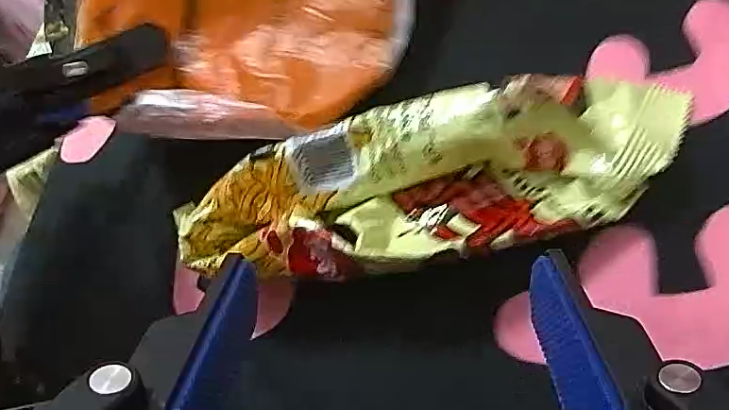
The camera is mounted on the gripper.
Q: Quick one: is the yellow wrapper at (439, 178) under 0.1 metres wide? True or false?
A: True.
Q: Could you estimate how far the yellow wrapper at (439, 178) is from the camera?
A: About 0.153 metres.
